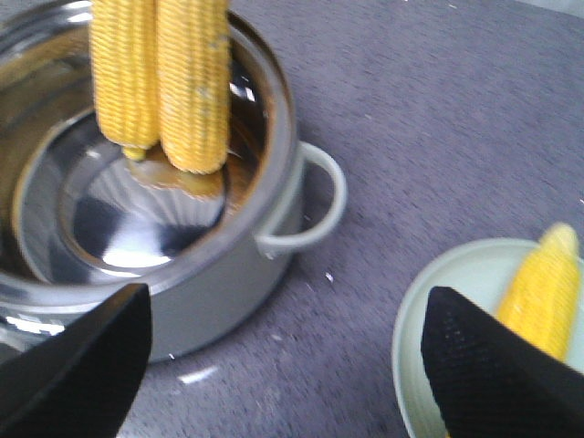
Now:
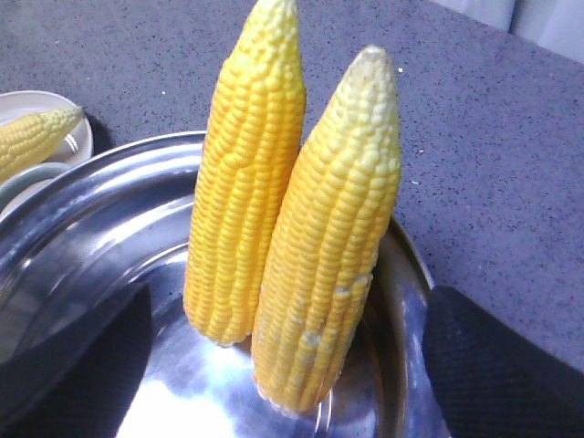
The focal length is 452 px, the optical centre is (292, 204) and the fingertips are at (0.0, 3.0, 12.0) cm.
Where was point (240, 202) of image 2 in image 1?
[128, 10]
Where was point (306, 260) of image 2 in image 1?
[183, 24]
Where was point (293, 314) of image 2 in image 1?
[186, 73]
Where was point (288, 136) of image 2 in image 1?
out of view
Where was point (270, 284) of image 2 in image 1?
[164, 63]
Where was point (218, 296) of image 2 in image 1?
[127, 97]
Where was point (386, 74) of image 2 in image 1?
out of view
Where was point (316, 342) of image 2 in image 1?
[206, 95]
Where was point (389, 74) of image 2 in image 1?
out of view
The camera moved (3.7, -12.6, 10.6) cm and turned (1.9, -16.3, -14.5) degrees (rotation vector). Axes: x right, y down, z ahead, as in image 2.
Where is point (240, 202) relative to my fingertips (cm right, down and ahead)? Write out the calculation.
Match in image 1: (128, 10)
Lens distortion: small
Without the rotation = (128, 10) rotated by (-1.9, 16.3, 14.5) degrees = (311, 18)
Parallax in y = 18 - 202 = -184 px
Pixels from centre = 18 - 204 = -186 px
Depth = (focal length * move down - pixels from centre * move ahead) / parallax = (452 * (-12.6) - (-186) * 10.6) / (-184) = (-5695.2 - (-1971.6)) / (-184) = -3723.6 / (-184) = 20.2 cm
Right of the camera = (x - centre x) * depth / focal length = (240 - 292) * 20.2 / 452 = -2.3 cm
Down from the camera = (y - centre y) * depth / focal length = (202 - 204) * 20.2 / 452 = -0.1 cm
Offset = (right, down, depth) - fingertips = (-2.3, -0.1, 20.2) - (0.0, 3.0, 12.0) = (-2.3, -3.1, 8.2) cm
Would the fingertips close on that exact spot? no
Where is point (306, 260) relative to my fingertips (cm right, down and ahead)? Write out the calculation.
Match in image 1: (183, 24)
Lens distortion: small
Without the rotation = (183, 24) rotated by (-1.9, 16.3, 14.5) degrees = (358, 38)
Parallax in y = 38 - 260 = -222 px
Pixels from centre = 38 - 204 = -166 px
Depth = (focal length * move down - pixels from centre * move ahead) / parallax = (452 * (-12.6) - (-166) * 10.6) / (-222) = (-5695.2 - (-1759.6)) / (-222) = -3935.6 / (-222) = 17.7 cm
Right of the camera = (x - centre x) * depth / focal length = (306 - 292) * 17.7 / 452 = 0.5 cm
Down from the camera = (y - centre y) * depth / focal length = (260 - 204) * 17.7 / 452 = 2.2 cm
Offset = (right, down, depth) - fingertips = (0.5, 2.2, 17.7) - (0.0, 3.0, 12.0) = (0.5, -0.8, 5.7) cm
Would the fingertips close on that exact spot? no
